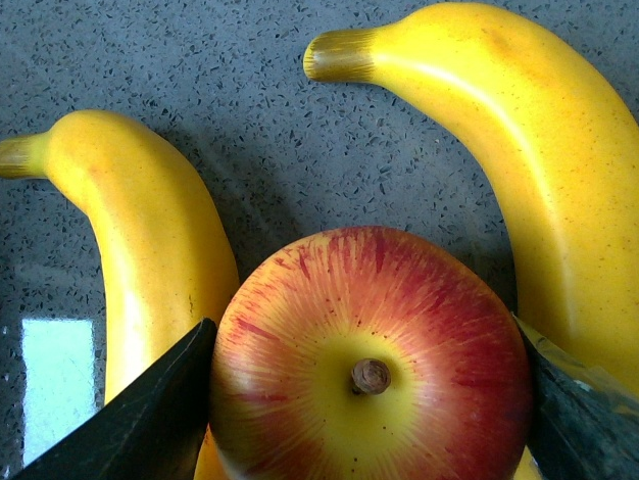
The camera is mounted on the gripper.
Straight-line distance, the yellow banana at pixel (x=148, y=252) to the red apple at pixel (x=372, y=353): 6.8 cm.
Straight-line distance, the spot at pixel (x=199, y=82) to the spot at pixel (x=244, y=258): 7.7 cm.
Straight-line distance, the spot at pixel (x=173, y=22) to the spot at pixel (x=361, y=147): 10.1 cm.
Straight-line distance, the spot at pixel (x=128, y=389) to the spot at pixel (x=171, y=184): 6.3 cm.
Of the two, the yellow banana at pixel (x=148, y=252) and the spot at pixel (x=199, y=82), the one nearest the camera is the yellow banana at pixel (x=148, y=252).
Along the camera's viewing axis, the red apple at pixel (x=372, y=353) is 7.5 cm out.
The camera sees the spot at pixel (x=361, y=147) at a depth of 15.4 cm.
